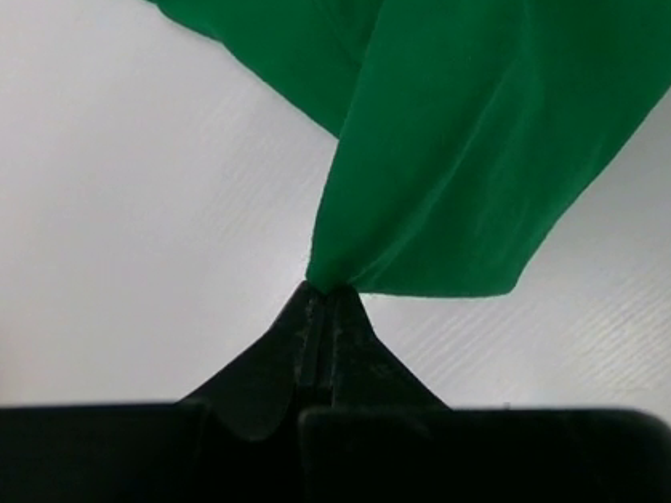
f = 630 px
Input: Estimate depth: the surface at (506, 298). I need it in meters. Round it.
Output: 0.29 meters.
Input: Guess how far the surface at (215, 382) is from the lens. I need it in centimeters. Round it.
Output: 9 centimeters.
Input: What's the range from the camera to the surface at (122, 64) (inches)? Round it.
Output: 12 inches.
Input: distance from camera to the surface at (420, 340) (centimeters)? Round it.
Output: 30 centimeters.
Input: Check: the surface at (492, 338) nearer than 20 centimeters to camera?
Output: No.
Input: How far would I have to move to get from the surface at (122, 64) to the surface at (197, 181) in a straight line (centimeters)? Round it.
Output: 7 centimeters.
